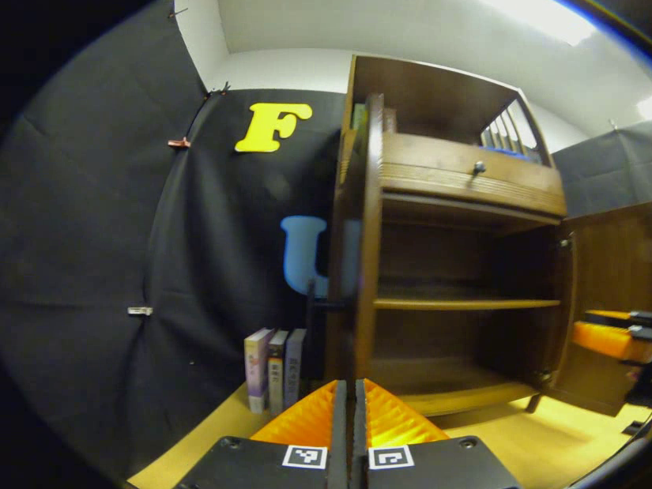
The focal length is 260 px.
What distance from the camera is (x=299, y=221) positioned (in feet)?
2.947

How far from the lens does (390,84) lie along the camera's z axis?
0.696 metres

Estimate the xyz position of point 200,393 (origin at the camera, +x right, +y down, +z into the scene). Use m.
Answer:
(-0.521, 0.649, 0.749)

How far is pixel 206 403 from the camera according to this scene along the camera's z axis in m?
0.743

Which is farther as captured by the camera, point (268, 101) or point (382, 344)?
point (268, 101)

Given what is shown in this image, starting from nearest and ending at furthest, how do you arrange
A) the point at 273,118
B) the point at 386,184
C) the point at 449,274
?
the point at 386,184
the point at 449,274
the point at 273,118

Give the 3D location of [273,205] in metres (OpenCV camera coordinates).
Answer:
(-0.191, -0.164, 0.900)

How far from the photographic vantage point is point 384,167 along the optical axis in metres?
0.466

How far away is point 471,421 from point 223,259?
0.967 meters

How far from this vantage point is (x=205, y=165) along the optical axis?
892 millimetres

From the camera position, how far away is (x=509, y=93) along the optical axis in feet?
1.834

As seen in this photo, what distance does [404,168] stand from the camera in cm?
46.3

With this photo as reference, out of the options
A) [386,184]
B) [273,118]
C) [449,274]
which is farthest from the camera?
[273,118]

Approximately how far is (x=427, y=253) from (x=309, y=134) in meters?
0.710

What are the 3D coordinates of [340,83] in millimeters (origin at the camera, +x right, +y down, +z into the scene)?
(48, -961, 1072)

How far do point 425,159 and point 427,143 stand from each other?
53mm

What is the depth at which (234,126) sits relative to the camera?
3.088 feet

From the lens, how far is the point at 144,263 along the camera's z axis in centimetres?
73.6

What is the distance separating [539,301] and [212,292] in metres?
0.998

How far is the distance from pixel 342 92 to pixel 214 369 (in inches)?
58.95

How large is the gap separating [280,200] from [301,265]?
279mm

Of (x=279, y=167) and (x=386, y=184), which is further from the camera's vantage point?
(x=279, y=167)
